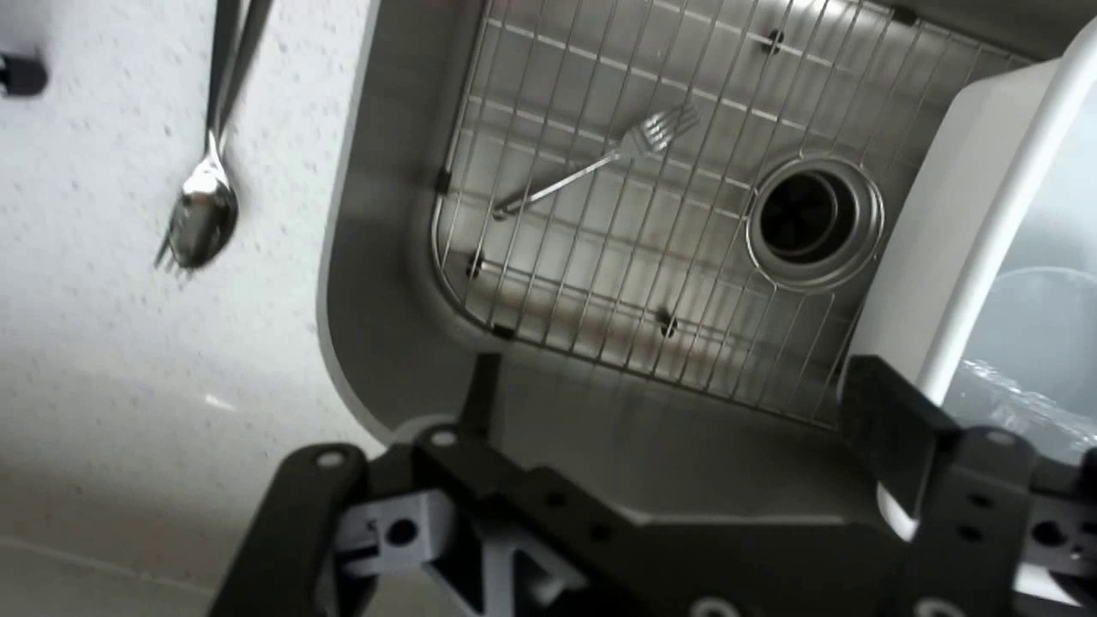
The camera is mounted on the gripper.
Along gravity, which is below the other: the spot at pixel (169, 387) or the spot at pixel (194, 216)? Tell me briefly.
It's the spot at pixel (169, 387).
